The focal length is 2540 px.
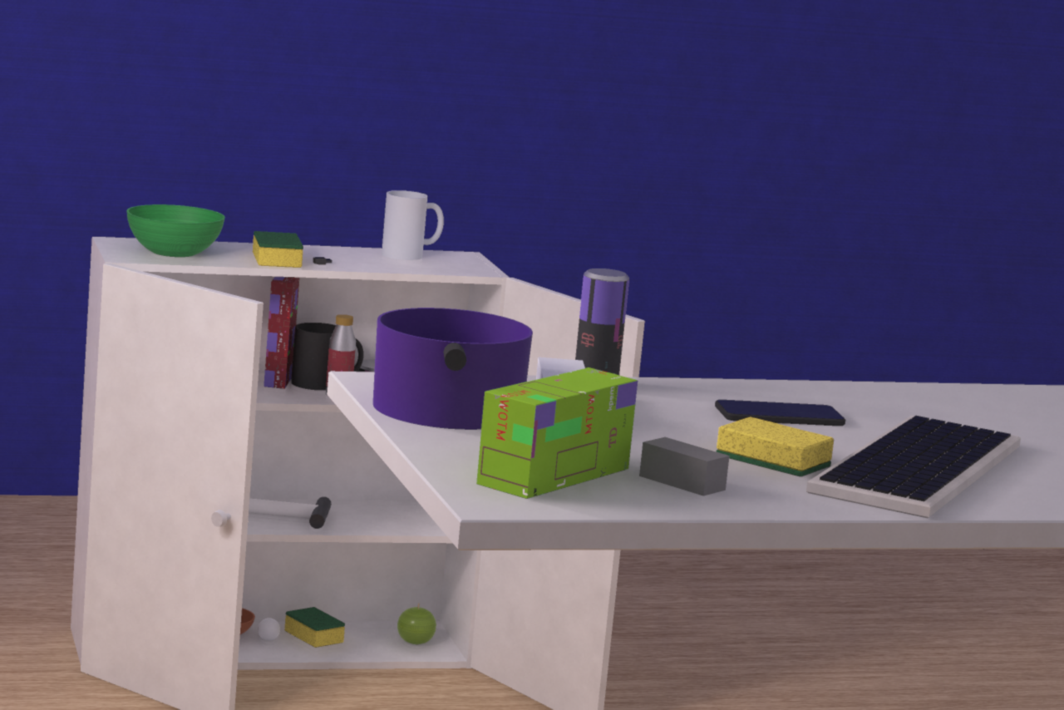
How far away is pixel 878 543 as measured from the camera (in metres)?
2.52

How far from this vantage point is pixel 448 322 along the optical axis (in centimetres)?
284.6

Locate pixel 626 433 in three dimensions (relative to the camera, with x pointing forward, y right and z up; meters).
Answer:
(2.595, 0.096, -0.080)

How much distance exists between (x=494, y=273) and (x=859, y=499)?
1.88 metres

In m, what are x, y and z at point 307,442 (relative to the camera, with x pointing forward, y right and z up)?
(4.553, -0.403, -0.157)

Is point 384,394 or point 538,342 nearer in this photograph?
point 384,394

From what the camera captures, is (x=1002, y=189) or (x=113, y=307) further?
(x=1002, y=189)

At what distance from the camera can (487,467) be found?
249.5cm

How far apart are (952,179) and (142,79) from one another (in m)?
1.81

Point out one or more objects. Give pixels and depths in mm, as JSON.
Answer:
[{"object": "keyboard", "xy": [915, 465], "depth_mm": 2668}, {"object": "phone", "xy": [780, 412], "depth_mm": 2879}]

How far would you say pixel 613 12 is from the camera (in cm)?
535.3

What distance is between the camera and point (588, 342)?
9.609 feet

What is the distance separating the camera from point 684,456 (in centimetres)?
255.1

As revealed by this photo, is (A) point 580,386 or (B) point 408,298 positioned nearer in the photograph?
(A) point 580,386

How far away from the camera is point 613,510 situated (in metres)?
2.46

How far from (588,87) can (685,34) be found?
0.786 feet

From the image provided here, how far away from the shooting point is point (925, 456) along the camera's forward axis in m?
2.71

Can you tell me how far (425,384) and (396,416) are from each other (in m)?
0.05
